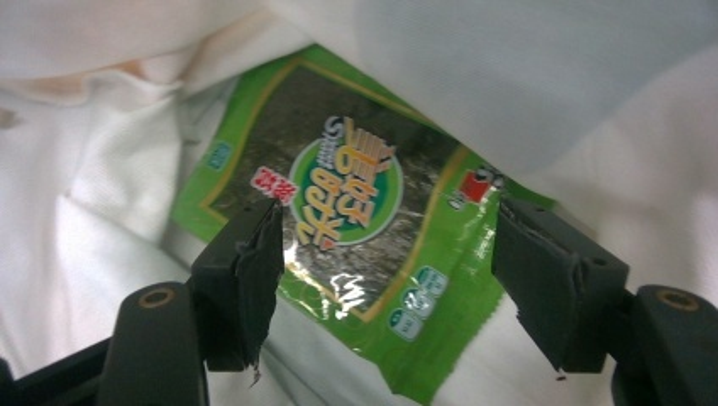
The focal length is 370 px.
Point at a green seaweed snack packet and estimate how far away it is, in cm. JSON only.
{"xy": [386, 192], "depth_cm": 15.5}
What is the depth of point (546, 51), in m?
0.109
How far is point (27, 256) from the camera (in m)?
0.152
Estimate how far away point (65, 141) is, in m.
0.171
